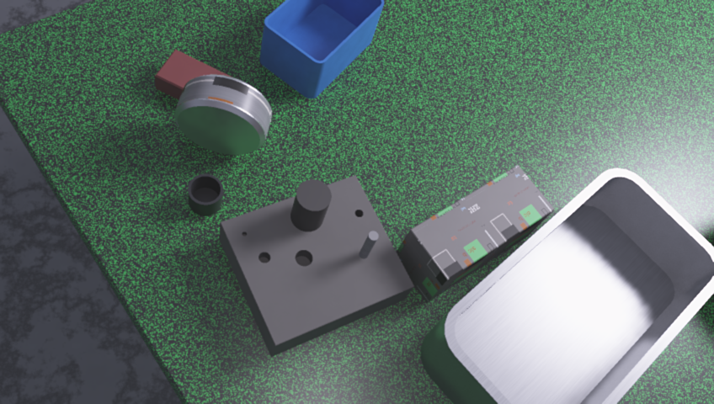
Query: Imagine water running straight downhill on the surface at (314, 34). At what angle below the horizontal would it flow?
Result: ~0 deg.
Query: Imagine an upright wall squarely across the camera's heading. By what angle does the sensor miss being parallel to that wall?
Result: ~61 deg.
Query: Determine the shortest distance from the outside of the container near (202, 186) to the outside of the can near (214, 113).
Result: ~36mm.
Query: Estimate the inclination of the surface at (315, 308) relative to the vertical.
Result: ~90 deg.
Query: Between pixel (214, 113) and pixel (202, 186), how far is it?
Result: ~76mm.
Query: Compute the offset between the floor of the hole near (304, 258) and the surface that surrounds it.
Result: ~15mm.
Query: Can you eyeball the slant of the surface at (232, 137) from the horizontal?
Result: ~90 deg.
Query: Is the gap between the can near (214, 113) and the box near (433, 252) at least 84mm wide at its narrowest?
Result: Yes.
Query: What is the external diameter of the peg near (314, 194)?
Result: ~30mm.
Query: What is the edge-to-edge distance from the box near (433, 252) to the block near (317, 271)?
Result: ~10mm.
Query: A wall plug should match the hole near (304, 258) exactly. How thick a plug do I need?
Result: ~16mm.
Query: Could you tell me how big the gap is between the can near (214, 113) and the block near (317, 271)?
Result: ~60mm.
